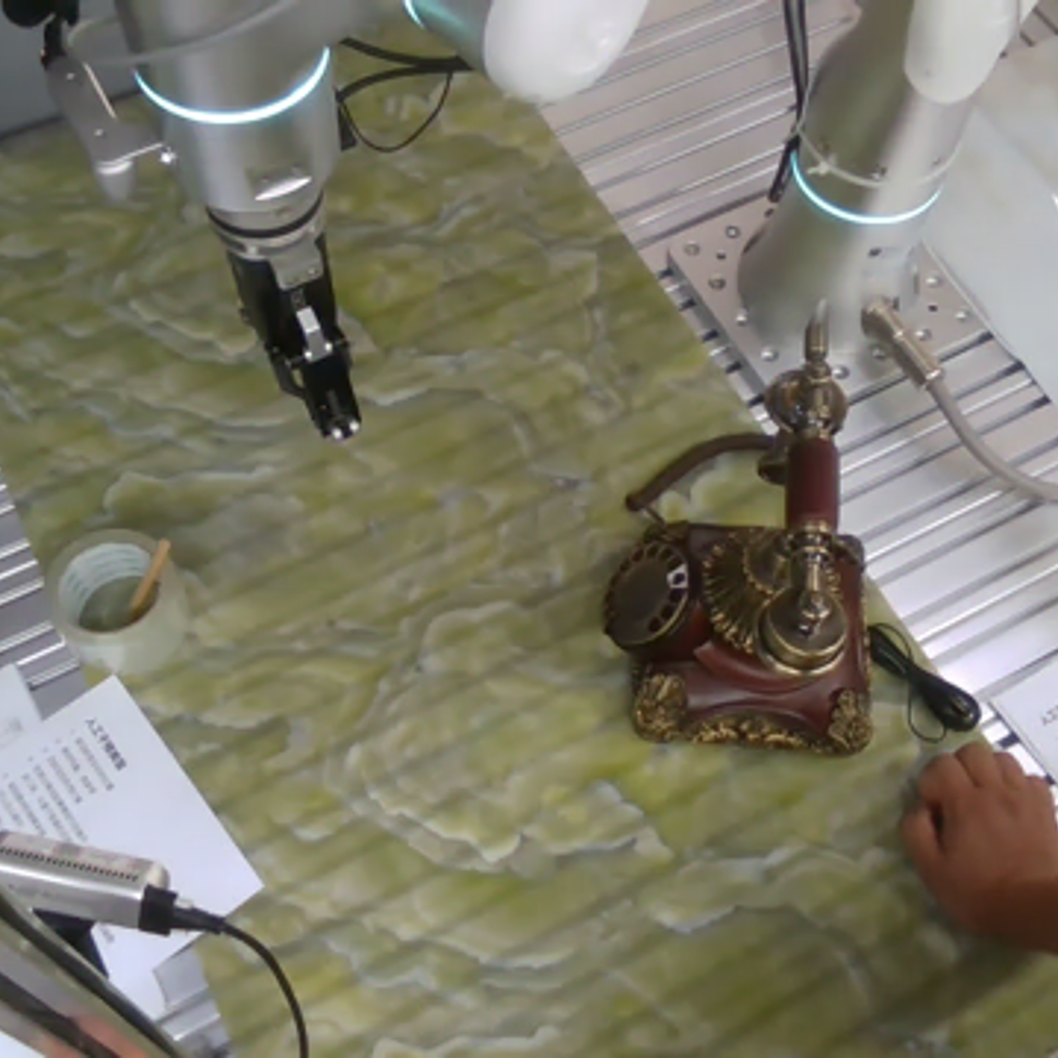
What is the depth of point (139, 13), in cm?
63.5
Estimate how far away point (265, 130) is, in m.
0.70
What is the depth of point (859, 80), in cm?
98.7
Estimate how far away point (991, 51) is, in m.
0.95
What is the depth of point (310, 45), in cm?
67.8
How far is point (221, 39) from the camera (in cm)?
63.9
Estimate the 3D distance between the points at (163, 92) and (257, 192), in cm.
7.5
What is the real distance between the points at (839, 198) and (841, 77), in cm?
10.4
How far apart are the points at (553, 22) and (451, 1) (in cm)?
5.3
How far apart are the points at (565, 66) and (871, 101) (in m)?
0.42
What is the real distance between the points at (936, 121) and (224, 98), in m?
0.56
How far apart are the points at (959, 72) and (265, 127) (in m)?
0.52
